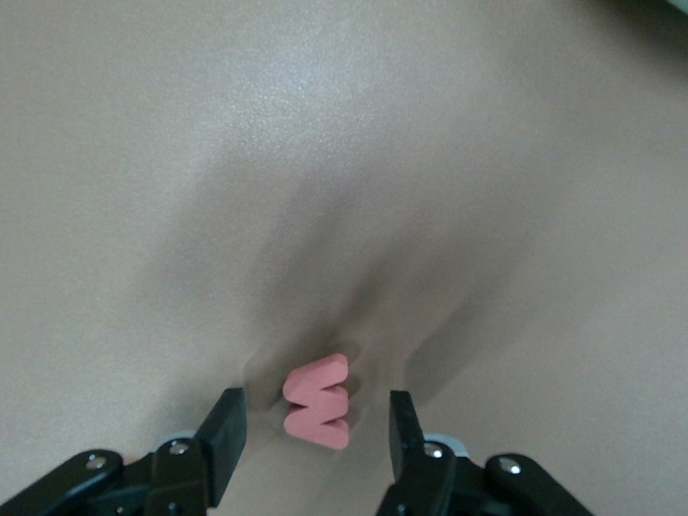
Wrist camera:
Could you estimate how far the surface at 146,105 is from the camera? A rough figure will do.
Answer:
14 cm.
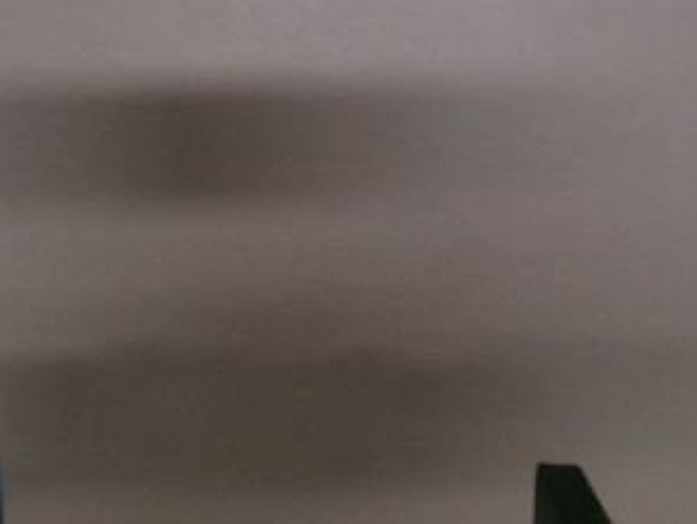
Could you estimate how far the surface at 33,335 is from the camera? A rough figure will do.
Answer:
24 cm.
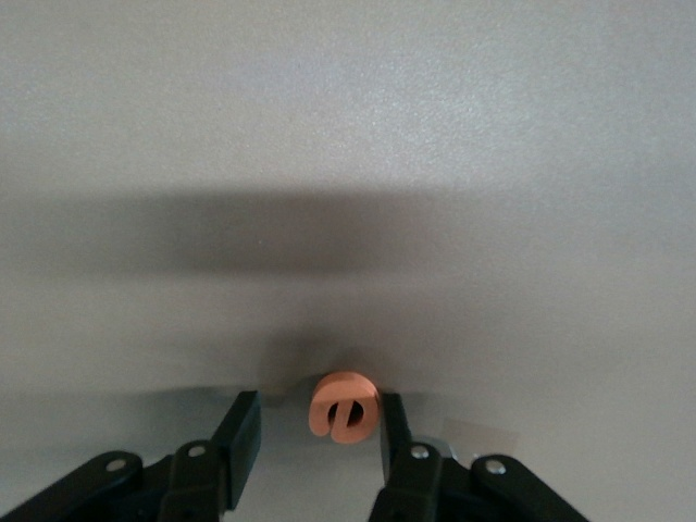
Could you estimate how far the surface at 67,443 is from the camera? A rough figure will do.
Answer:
16 cm.
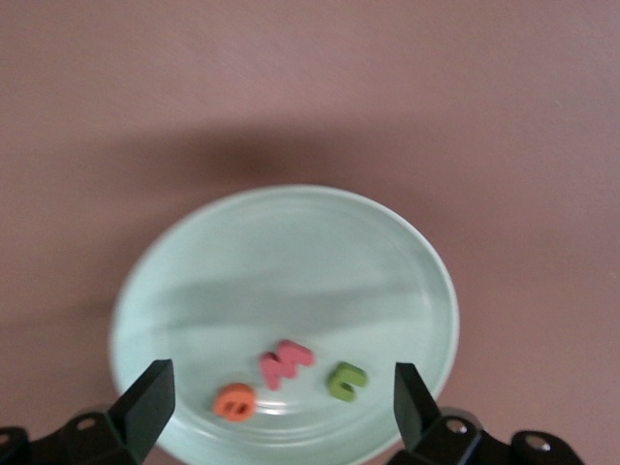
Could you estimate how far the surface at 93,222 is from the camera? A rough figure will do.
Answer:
21 cm.
